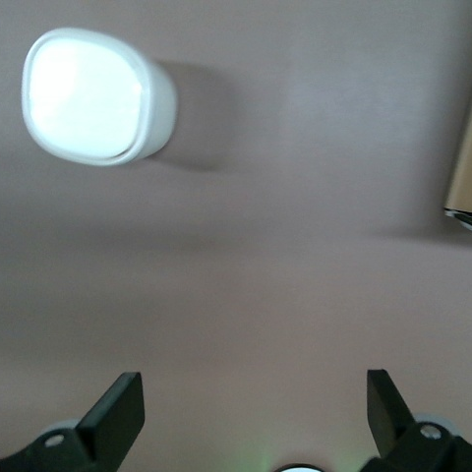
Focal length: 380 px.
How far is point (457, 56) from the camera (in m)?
0.503
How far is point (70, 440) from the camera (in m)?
0.095
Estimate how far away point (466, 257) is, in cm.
57.9
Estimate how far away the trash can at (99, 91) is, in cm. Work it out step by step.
Real span ≈ 13.3 cm
Opposite edges: (83, 163), (113, 37)
Apparent span = √((113 − 83)² + (163 − 37)²) = 130 px
Depth = focal length × real span / apparent span = 380 × 13.3 / 130 = 38.9 cm
